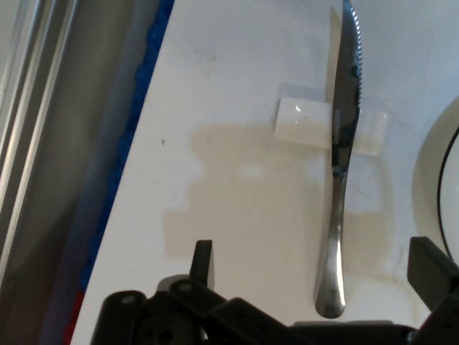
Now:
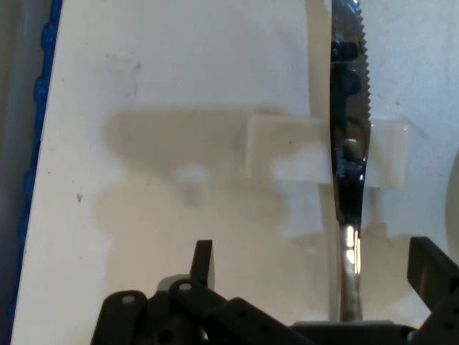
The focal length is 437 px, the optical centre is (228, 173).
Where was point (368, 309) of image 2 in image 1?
[349, 243]
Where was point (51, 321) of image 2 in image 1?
[133, 224]
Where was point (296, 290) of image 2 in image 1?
[300, 223]
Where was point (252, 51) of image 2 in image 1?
[290, 54]
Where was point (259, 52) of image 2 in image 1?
[295, 55]
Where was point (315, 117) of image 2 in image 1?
[327, 103]
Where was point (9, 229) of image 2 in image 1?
[101, 180]
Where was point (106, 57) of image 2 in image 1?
[194, 50]
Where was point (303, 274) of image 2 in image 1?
[306, 212]
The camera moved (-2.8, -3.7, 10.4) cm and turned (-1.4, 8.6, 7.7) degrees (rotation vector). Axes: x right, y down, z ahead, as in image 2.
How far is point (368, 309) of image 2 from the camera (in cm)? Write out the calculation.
Match in image 1: (349, 243)
Lens distortion: small
Without the rotation = (349, 243) rotated by (1.4, -8.6, -7.7) degrees = (288, 218)
Shift in y = 218 − 309 = -91 px
Pixels from centre = 218 − 173 = 45 px
Depth = (focal length × move down − pixels from centre × move ahead) ÷ shift = (437 × (-3.7) − 45 × 10.4) ÷ (-91) = (-1616.9 − 468) ÷ (-91) = -2084.9 ÷ (-91) = 22.9 cm
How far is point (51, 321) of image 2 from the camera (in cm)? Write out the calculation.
Match in image 1: (133, 224)
Lens distortion: small
Without the rotation = (133, 224) rotated by (1.4, -8.6, -7.7) degrees = (70, 233)
Shift in y = 233 − 321 = -88 px
Pixels from centre = 233 − 173 = 60 px
Depth = (focal length × move down − pixels from centre × move ahead) ÷ shift = (437 × (-3.7) − 60 × 10.4) ÷ (-88) = (-1616.9 − 624) ÷ (-88) = -2240.9 ÷ (-88) = 25.5 cm
